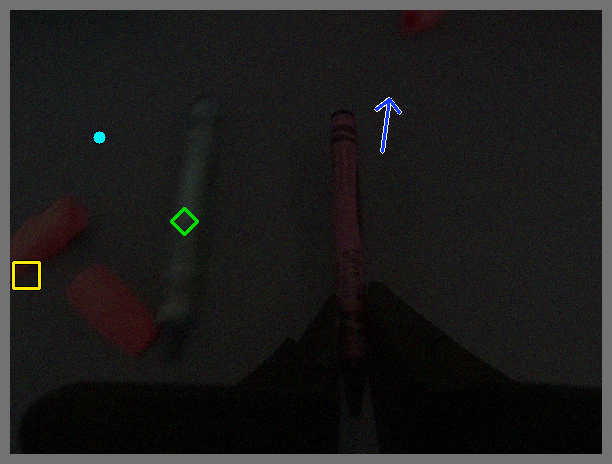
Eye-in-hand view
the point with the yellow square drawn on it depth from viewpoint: 4.5 inches
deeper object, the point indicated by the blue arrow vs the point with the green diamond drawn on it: the point indicated by the blue arrow
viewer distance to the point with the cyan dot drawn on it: 5.6 inches
